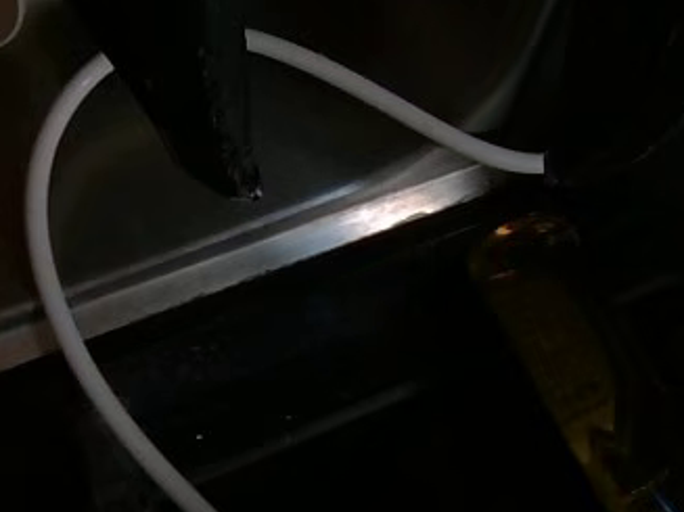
Q: What's the camera depth reading for the surface at (226, 270)? Report lengths in inches.
A: The surface at (226, 270) sits about 17 in away.
Q: Tell me how far into the scene the surface at (436, 44) sits, measured from the camera. Report lengths in inches.
A: It's about 17 in away.
Q: what is distance between the surface at (226, 270) and the surface at (551, 383)
Report lengths in inches.
A: Around 8 in, point to point.
Q: How far is the surface at (551, 383) from me, looking through this camera? Report lengths in inches.
A: Roughly 19 in from the viewpoint.
Q: Judging from the image, how far is the surface at (178, 256) from the surface at (467, 95)? Report lengths in inches.
A: I get 7 in.
Q: Give an estimate of the distance between the surface at (436, 44) and the surface at (105, 249). Report lengths in inches.
A: It comes to 8 in.
Q: What distance is the surface at (178, 256) from the camera at? Report lengths in inches.
A: Close to 17 in.
